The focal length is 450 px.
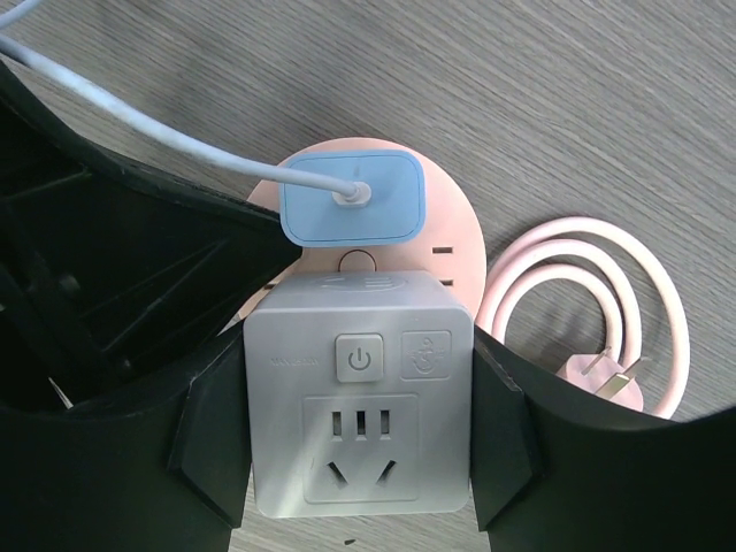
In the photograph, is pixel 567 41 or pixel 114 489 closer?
pixel 114 489

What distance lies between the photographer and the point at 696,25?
0.678ft

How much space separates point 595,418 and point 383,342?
0.054 meters

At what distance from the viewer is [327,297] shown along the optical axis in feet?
0.403

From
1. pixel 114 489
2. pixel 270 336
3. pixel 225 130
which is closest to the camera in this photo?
pixel 114 489

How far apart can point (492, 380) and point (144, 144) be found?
171 millimetres

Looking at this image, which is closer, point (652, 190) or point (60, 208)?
point (60, 208)

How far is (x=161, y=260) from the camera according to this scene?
117 millimetres

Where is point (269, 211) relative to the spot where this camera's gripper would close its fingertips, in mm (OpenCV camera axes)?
(-32, -40, 7)

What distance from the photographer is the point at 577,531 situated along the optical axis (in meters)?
0.066

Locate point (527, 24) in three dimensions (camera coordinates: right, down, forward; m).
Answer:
(0.070, -0.111, 0.198)

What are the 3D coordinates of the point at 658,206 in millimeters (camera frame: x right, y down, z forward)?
(143, -34, 221)

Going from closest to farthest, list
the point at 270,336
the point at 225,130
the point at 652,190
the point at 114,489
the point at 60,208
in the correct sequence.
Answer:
1. the point at 114,489
2. the point at 60,208
3. the point at 270,336
4. the point at 225,130
5. the point at 652,190

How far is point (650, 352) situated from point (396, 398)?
18.6cm

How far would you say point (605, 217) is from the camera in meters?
0.219

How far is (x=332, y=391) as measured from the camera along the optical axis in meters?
0.113

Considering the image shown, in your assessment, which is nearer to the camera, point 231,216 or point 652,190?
point 231,216

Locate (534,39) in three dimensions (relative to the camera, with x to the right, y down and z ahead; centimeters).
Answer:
(7.3, -10.5, 19.9)

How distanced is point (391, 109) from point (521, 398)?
0.494ft

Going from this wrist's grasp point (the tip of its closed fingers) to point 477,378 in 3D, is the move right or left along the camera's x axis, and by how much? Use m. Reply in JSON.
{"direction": "right", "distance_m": 0.030}

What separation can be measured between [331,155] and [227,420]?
0.074 meters

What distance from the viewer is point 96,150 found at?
88 millimetres

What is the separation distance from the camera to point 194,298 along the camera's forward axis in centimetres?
13.2

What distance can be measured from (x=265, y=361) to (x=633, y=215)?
19.6 centimetres

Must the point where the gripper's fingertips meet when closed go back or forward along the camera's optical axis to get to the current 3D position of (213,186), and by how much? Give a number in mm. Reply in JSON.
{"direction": "forward", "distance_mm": 47}

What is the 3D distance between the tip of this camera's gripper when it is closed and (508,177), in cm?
11.1

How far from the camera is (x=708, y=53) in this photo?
8.24 inches
